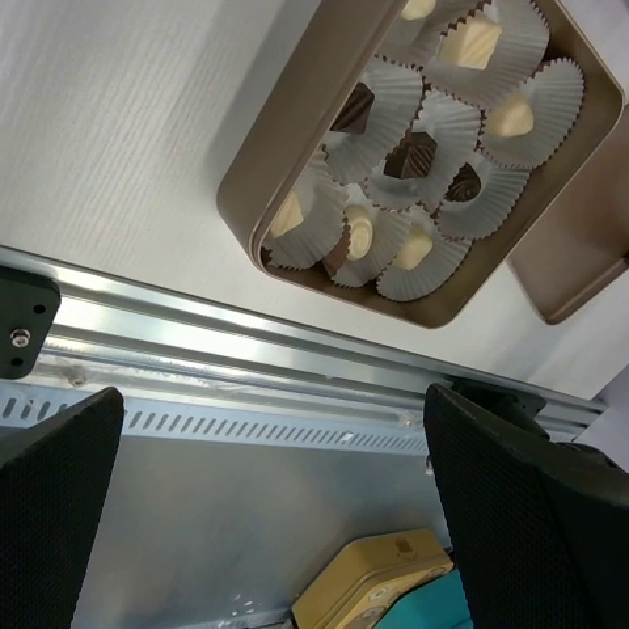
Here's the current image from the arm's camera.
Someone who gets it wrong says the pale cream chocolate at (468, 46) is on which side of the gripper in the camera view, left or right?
left
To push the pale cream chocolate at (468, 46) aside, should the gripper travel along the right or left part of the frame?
right
